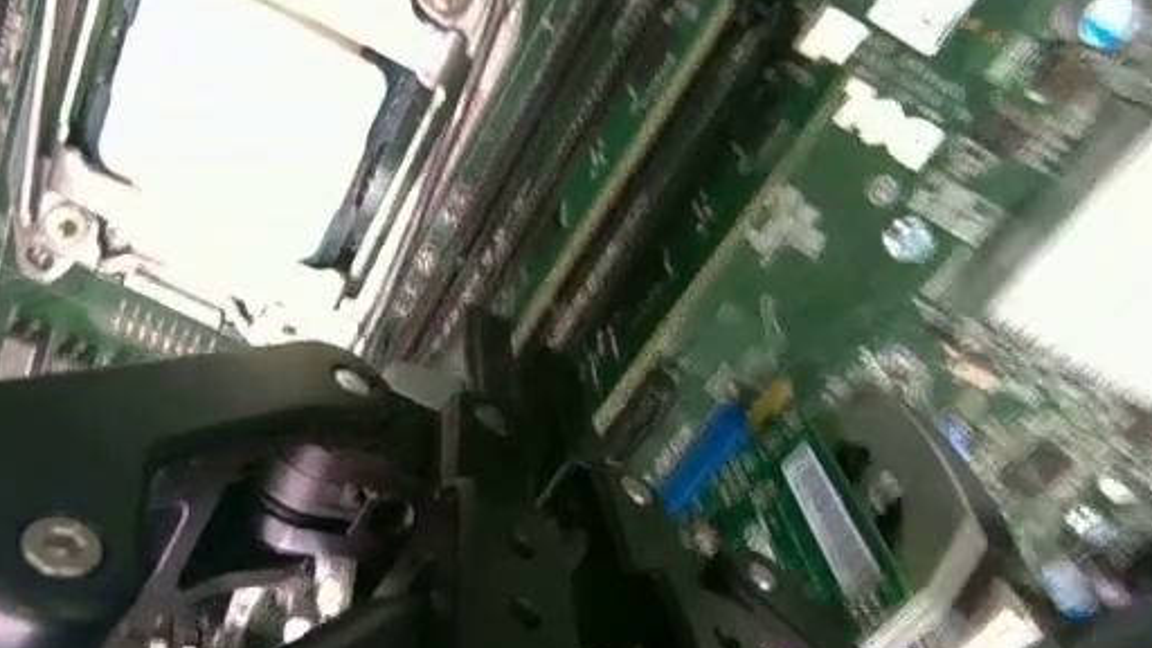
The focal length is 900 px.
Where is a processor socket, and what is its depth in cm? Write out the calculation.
Pixel: (284, 55)
Edges: (50, 28), (467, 139)
Apparent span = sqrt((467 - 50)^2 + (139 - 28)^2) = 432 px
Real span ≈ 7.5 cm
Depth = focal length * real span / apparent span = 900 * 7.5 / 432 = 15.6 cm
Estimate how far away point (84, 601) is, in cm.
6.8
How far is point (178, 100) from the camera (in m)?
0.155
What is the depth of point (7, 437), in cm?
8.0
